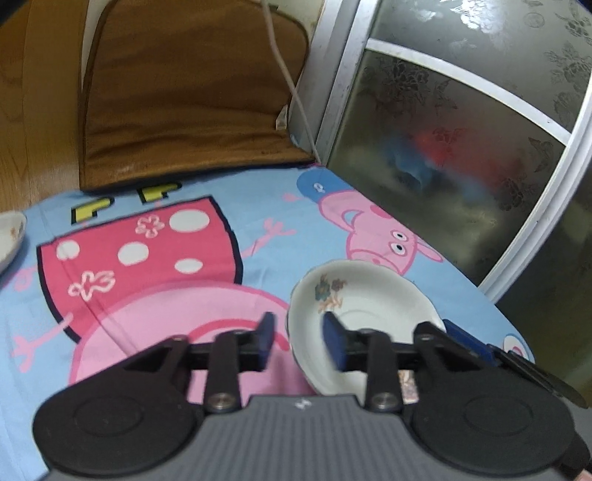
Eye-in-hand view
> Do you think the brown cushion at pixel column 185, row 93 or the white floral plate at pixel column 374, row 318 is closer to the camera?
The white floral plate
> The cartoon-print cloth at pixel column 229, row 185 — depth? Roughly is fine.
Roughly 0.32m
> How far does the camera sit from the point at column 482, row 232? Roughly is fine.
Roughly 0.40m
> Report the depth value at the point at column 251, row 340. Roughly is fine.
Roughly 0.10m
> Distance of the point at column 281, row 365 from camera < 0.099m? (Y/N)
N
